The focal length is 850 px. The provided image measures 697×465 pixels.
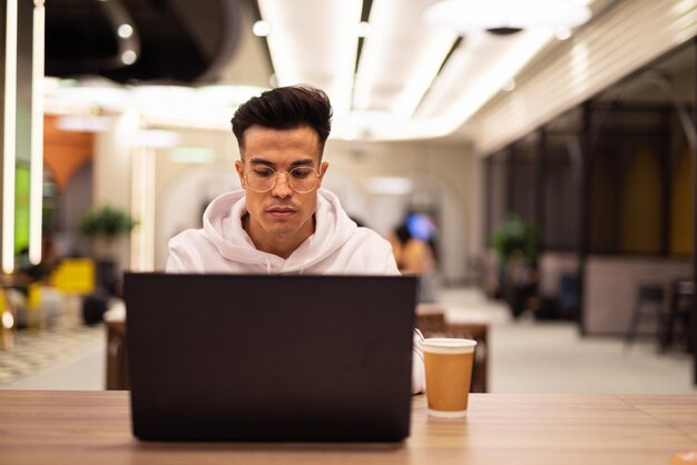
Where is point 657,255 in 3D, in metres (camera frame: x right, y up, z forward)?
(4.21, -0.31, 11.52)

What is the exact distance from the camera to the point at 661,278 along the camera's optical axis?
11289 mm

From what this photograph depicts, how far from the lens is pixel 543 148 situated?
14570 mm

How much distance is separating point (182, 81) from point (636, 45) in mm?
9239

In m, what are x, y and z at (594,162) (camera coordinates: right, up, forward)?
(3.48, 0.99, 11.98)

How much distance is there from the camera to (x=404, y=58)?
1355 centimetres

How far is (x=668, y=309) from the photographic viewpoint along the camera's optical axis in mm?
10625

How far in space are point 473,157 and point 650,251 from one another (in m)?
13.3

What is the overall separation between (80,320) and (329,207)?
1196cm

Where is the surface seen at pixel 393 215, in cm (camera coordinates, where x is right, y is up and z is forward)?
(138, 53, 2595)

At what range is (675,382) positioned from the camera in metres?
7.90

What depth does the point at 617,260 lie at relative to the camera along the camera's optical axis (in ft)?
37.7

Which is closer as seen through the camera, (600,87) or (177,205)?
(600,87)

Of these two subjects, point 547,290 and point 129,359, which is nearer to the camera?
point 129,359

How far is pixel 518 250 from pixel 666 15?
18.1ft

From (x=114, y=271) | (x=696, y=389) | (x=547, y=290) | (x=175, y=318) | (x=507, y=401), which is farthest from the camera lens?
(x=114, y=271)

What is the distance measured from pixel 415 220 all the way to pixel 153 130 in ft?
30.2

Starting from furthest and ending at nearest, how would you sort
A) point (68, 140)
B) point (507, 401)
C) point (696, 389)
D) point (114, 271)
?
point (68, 140), point (114, 271), point (696, 389), point (507, 401)

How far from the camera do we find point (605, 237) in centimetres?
1230

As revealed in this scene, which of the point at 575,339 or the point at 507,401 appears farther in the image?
the point at 575,339

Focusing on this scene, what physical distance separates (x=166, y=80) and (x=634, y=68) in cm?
947

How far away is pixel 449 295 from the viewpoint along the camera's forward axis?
20578mm

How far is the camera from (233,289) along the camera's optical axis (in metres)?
1.38
